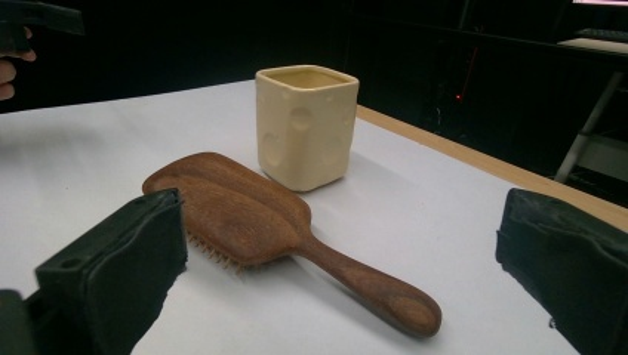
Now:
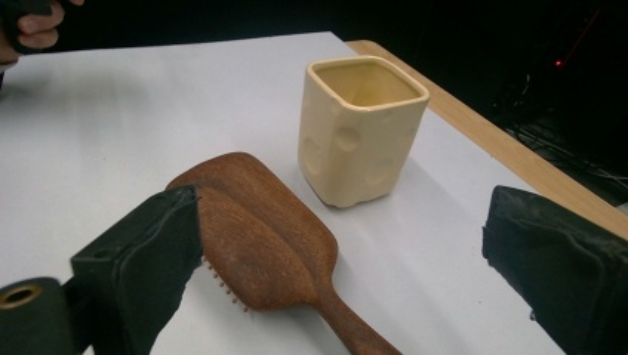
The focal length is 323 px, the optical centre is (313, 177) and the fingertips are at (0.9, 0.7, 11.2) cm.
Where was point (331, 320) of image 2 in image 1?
[317, 258]
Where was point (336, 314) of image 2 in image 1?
[321, 252]
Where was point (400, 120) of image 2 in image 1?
[340, 101]
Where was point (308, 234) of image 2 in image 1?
[283, 198]
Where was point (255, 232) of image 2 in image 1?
[235, 201]
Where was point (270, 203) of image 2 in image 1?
[243, 180]
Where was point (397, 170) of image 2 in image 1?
[346, 153]
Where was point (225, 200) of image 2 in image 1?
[203, 182]
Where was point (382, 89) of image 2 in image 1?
[320, 83]
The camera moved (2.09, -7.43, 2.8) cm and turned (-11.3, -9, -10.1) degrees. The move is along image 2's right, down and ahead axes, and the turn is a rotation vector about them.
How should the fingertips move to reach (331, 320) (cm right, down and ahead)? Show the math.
In image 1: (317, 258)
Lens distortion: small
With the camera's turn undone = (317, 258) rotated by (11.3, 9, 10.1) degrees = (359, 197)
Parallax in y = 197 - 320 = -123 px
Pixels from centre = 197 - 177 = 20 px
Depth = (focal length * move down - pixels from centre * move ahead) / parallax = (323 * (-7.43) - 20 * 2.8) / (-123) = (-2399.89 - 56) / (-123) = -2455.89 / (-123) = 20.0 cm
Right of the camera = (x - centre x) * depth / focal length = (331 - 313) * 20.0 / 323 = 1.1 cm
Down from the camera = (y - centre y) * depth / focal length = (320 - 177) * 20.0 / 323 = 8.9 cm
From the fingertips = (right, down, depth) - fingertips = (1.1, 8.9, 20.0) - (0.9, 0.7, 11.2) = (0.2, 8.2, 8.8) cm
Between the fingers? no
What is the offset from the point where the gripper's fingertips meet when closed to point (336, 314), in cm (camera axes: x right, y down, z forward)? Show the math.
In image 1: (321, 252)
Lens distortion: small
With the camera's turn undone = (321, 252) rotated by (11.3, 9, 10.1) degrees = (364, 192)
Parallax in y = 192 - 314 = -122 px
Pixels from centre = 192 - 177 = 15 px
Depth = (focal length * move down - pixels from centre * move ahead) / parallax = (323 * (-7.43) - 15 * 2.8) / (-122) = (-2399.89 - 42) / (-122) = -2441.89 / (-122) = 20.0 cm
Right of the camera = (x - centre x) * depth / focal length = (336 - 313) * 20.0 / 323 = 1.4 cm
Down from the camera = (y - centre y) * depth / focal length = (314 - 177) * 20.0 / 323 = 8.5 cm
From the fingertips = (right, down, depth) - fingertips = (1.4, 8.5, 20.0) - (0.9, 0.7, 11.2) = (0.5, 7.8, 8.8) cm
Between the fingers? no
